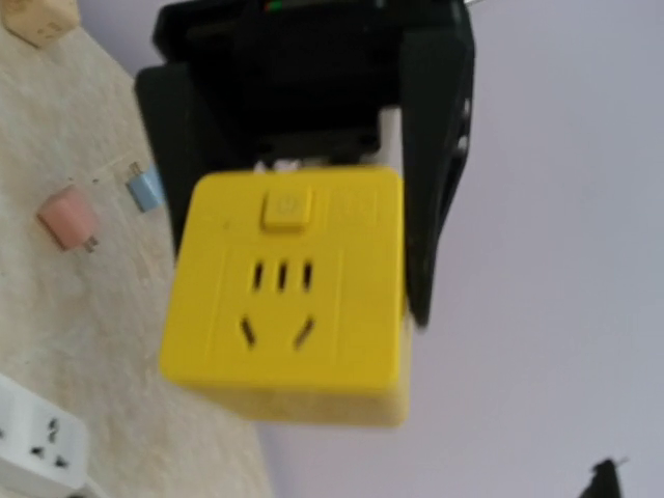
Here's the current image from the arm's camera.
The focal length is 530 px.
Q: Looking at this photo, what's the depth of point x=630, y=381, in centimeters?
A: 55.4 centimeters.
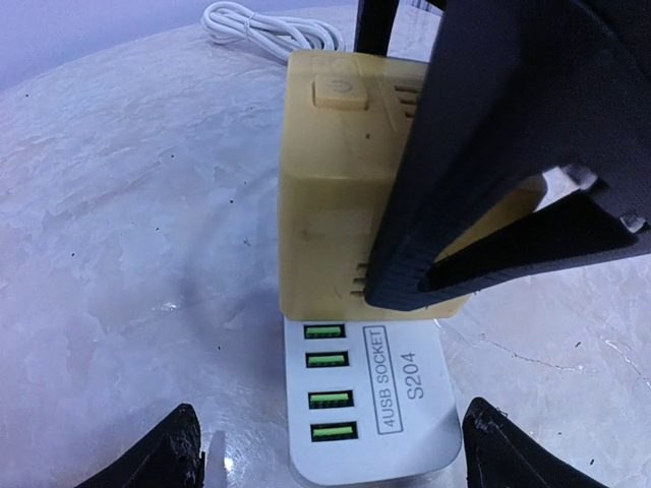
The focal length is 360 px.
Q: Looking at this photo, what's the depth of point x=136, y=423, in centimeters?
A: 10.6 centimeters.
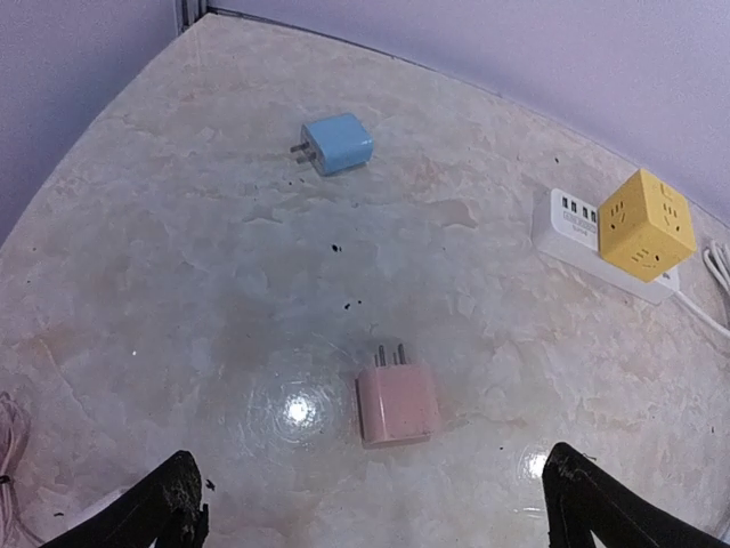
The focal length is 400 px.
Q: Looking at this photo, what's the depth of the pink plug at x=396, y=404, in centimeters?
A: 21.1 centimeters.
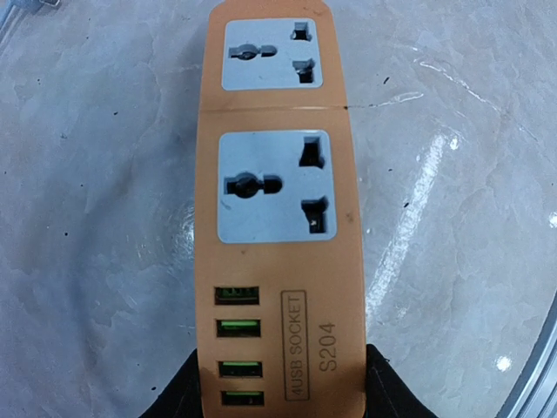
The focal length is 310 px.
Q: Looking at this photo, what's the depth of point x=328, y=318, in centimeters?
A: 8.1 centimeters.
